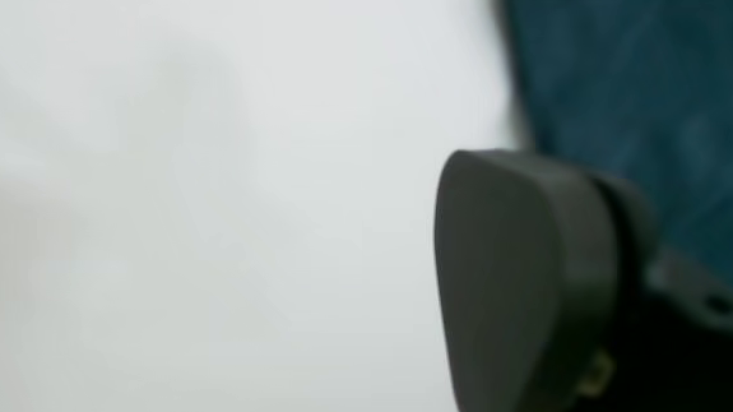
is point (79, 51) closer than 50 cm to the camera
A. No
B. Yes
B.
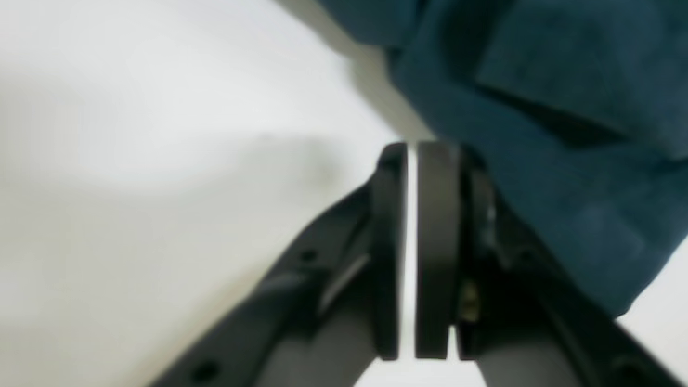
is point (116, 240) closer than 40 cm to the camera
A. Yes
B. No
A.
